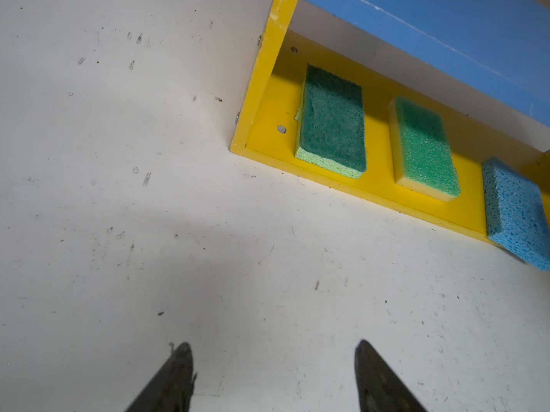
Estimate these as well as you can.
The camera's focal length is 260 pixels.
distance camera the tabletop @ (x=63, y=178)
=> 183 mm
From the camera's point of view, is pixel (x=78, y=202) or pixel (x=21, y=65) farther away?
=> Pixel (x=21, y=65)
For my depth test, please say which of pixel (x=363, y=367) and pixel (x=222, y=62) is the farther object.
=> Pixel (x=222, y=62)
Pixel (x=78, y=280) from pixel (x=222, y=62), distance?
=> 240 mm
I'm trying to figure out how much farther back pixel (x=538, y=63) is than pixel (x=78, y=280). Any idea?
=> 27 mm
